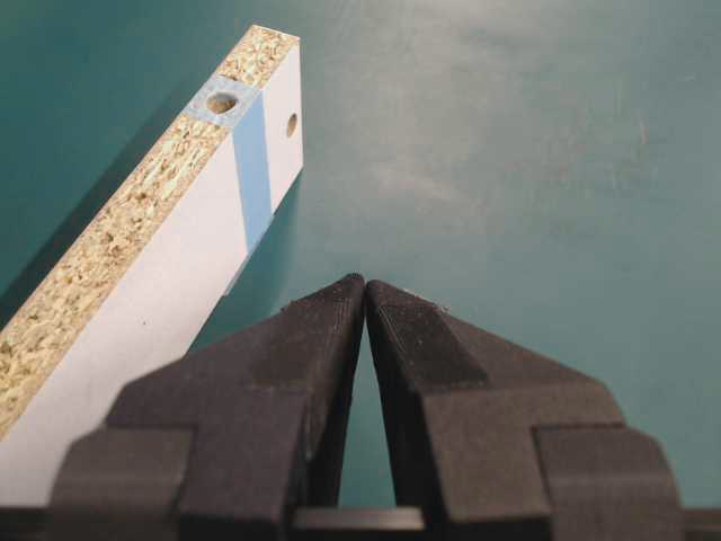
In the actual world, the spot at <641, 383> is how far from the spot at <404, 180>? Give it in cm.
About 10.2 cm, straight-line.
Locate the board with one point. Not visible? Then just say "N/A".
<169, 248>
